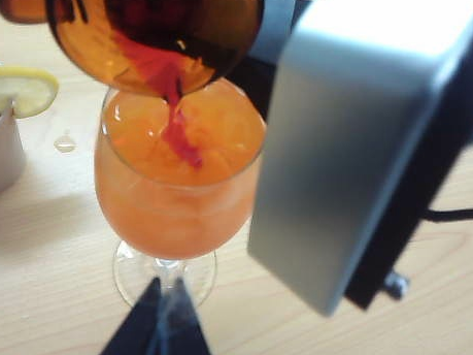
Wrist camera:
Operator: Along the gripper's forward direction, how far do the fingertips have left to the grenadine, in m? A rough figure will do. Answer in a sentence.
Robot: The remaining forward travel before the fingers are even with the grenadine is 0.10 m.
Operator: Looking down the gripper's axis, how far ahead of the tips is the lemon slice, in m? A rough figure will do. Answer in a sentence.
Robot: Projected onto the approach axis, the distance from the fingertips to the lemon slice comes to 0.19 m.
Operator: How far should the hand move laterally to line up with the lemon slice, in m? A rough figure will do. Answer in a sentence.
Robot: Relative to the jaws, the side-to-side position of the lemon slice is 0.12 m left.
